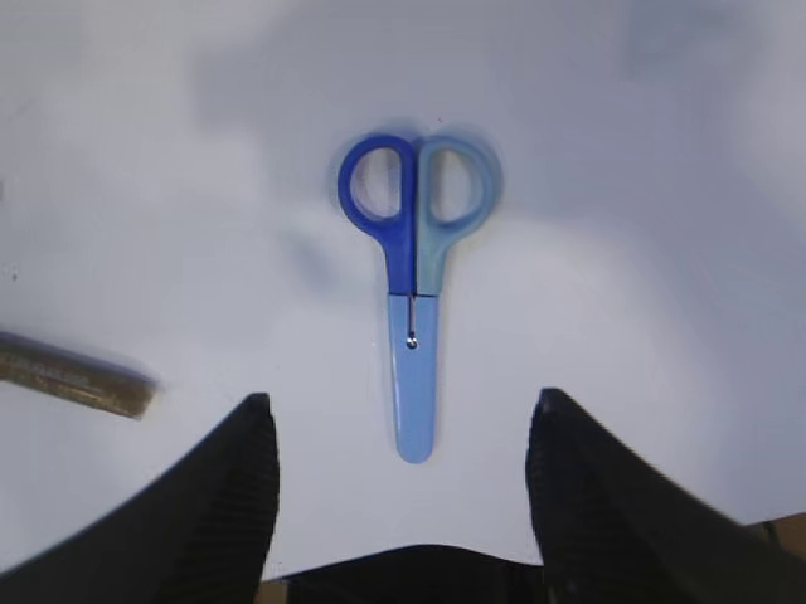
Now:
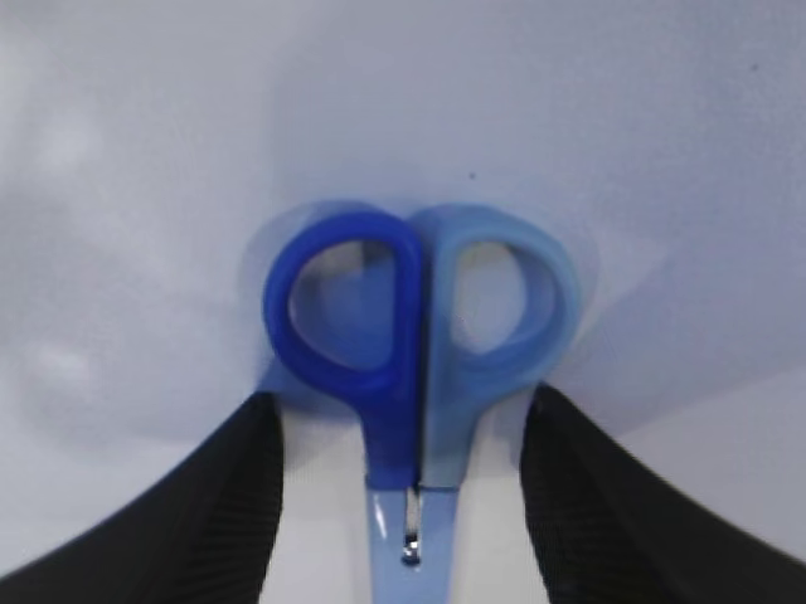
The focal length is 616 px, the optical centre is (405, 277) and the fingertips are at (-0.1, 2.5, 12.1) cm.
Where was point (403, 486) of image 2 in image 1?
[407, 294]
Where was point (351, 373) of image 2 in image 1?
[380, 221]
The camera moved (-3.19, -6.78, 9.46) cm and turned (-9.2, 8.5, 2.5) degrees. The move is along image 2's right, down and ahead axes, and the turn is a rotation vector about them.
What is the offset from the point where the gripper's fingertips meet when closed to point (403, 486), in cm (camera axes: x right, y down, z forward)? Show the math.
In image 1: (407, 294)
Lens distortion: small
Corrected for the turn = (407, 294) rotated by (9.2, -8.5, -2.5) degrees = (313, 196)
Parallax in y = 196 − 486 = -290 px
Pixels from centre = 196 − 277 = -81 px
Depth = (focal length × move down − pixels from centre × move ahead) / parallax = (616 × (-6.78) − (-81) × 9.46) / (-290) = (-4176.48 − (-766.26)) / (-290) = -3410.22 / (-290) = 11.8 cm
Right of the camera = (x − centre x) × depth / focal length = (403 − 405) × 11.8 / 616 = 0.0 cm
Down from the camera = (y − centre y) × depth / focal length = (486 − 277) × 11.8 / 616 = 4.0 cm
From the fingertips = (right, down, depth) − fingertips = (0.0, 4.0, 11.8) − (-0.1, 2.5, 12.1) = (0.1, 1.5, -0.3) cm
Would closing now pinch that exact spot? maybe
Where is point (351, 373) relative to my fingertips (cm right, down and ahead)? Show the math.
In image 1: (380, 221)
Lens distortion: small
Corrected for the turn = (380, 221) rotated by (9.2, -8.5, -2.5) degrees = (280, 120)
Parallax in y = 120 − 373 = -253 px
Pixels from centre = 120 − 277 = -157 px
Depth = (focal length × move down − pixels from centre × move ahead) / parallax = (616 × (-6.78) − (-157) × 9.46) / (-253) = (-4176.48 − (-1485.22)) / (-253) = -2691.26 / (-253) = 10.6 cm
Right of the camera = (x − centre x) × depth / focal length = (351 − 405) × 10.6 / 616 = -0.9 cm
Down from the camera = (y − centre y) × depth / focal length = (373 − 277) × 10.6 / 616 = 1.7 cm
From the fingertips = (right, down, depth) − fingertips = (-0.9, 1.7, 10.6) − (-0.1, 2.5, 12.1) = (-0.8, -0.8, -1.5) cm
Would closing now pinch that exact spot? maybe
